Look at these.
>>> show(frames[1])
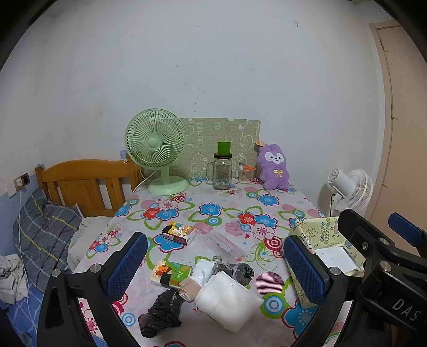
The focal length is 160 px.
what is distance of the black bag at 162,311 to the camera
187 millimeters.
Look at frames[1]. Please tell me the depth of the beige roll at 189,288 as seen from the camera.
227 millimeters.
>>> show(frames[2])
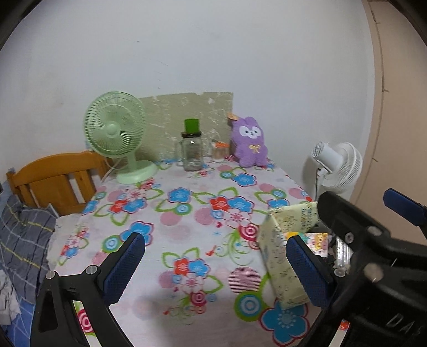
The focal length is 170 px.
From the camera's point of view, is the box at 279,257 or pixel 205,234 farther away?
Pixel 205,234.
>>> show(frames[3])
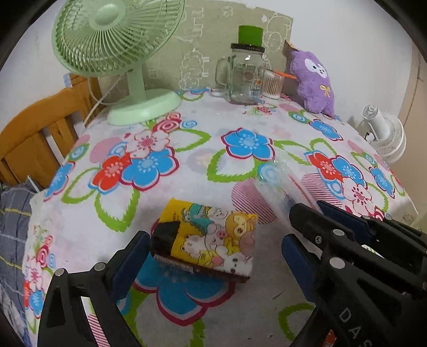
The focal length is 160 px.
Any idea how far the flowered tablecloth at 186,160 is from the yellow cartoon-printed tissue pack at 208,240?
116 millimeters.
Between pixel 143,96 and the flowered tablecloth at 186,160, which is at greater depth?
Pixel 143,96.
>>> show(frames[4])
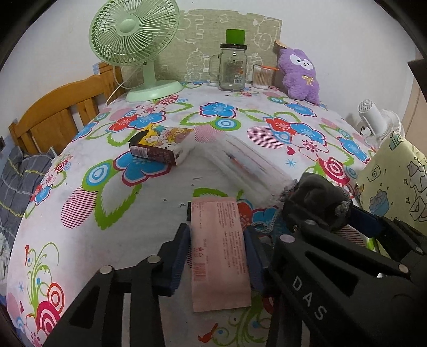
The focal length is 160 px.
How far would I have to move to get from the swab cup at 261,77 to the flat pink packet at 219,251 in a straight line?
517 millimeters.
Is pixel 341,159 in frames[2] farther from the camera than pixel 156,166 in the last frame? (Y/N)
Y.
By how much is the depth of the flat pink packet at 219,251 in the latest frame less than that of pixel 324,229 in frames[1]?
186 millimeters.
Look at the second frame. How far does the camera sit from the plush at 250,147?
633 millimeters.
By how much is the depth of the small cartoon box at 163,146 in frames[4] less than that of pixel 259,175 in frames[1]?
541 millimeters.
